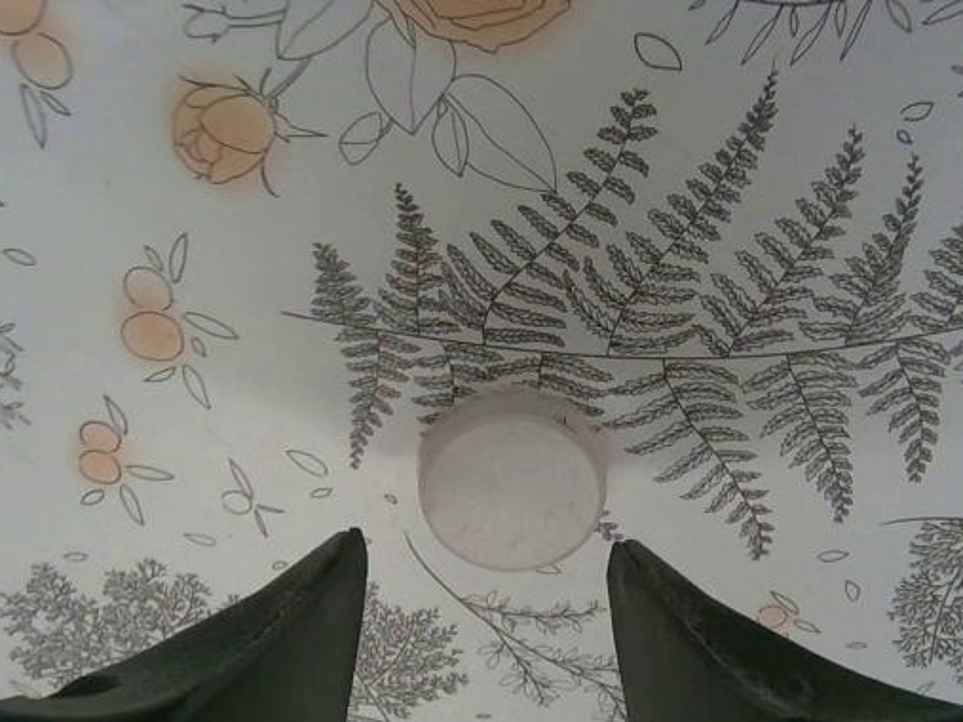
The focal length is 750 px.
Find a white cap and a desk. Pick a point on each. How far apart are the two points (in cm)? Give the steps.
White cap: at (511, 477), depth ≈ 15.3 cm
Desk: at (870, 171), depth ≈ 13.3 cm
Offset in the image plane ≈ 8.5 cm
Depth offset = 15.3 - 13.3 = 2.0 cm
Distance = √(offset in the image plane² + depth offset²) = √(8.5² + 2.0²) = 8.7 cm
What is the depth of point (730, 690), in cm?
7.3
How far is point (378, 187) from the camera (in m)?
0.14
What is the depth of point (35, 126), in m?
0.13
